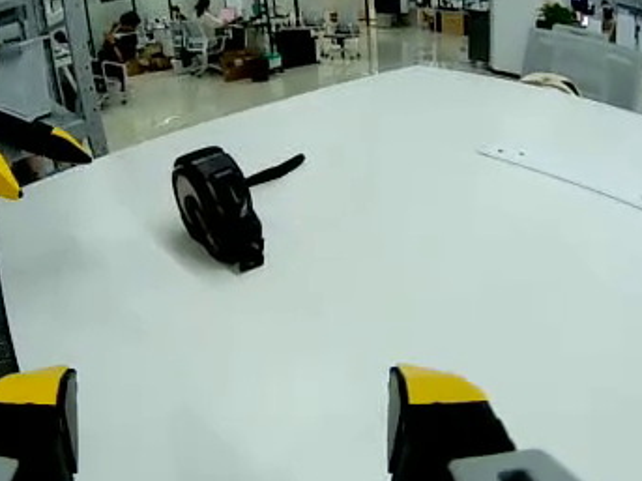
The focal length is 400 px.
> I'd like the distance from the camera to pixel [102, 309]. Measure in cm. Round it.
Pixel [102, 309] sits about 27 centimetres away.
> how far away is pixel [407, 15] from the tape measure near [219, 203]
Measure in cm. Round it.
roughly 621 centimetres
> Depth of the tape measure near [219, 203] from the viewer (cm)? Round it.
Its depth is about 30 centimetres.
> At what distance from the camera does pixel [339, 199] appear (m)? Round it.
I'd say 0.42 metres.
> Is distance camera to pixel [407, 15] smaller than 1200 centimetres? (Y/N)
Y
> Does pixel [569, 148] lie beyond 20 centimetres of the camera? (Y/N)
Y
